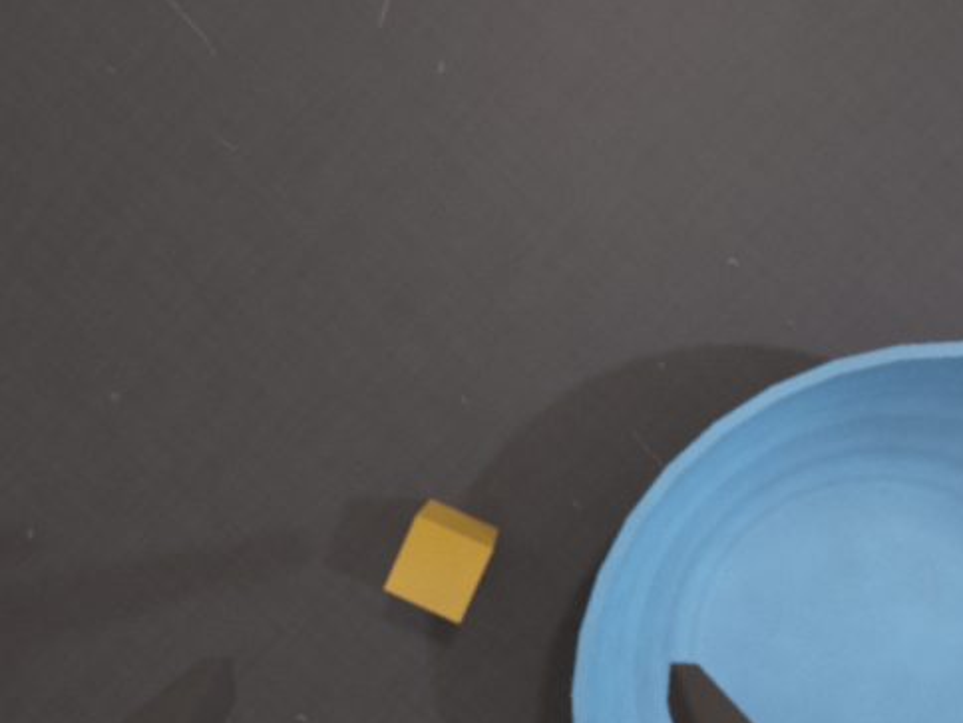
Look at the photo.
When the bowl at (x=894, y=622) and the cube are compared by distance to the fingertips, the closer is the cube.
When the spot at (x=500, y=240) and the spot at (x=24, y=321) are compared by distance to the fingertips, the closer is the spot at (x=500, y=240).
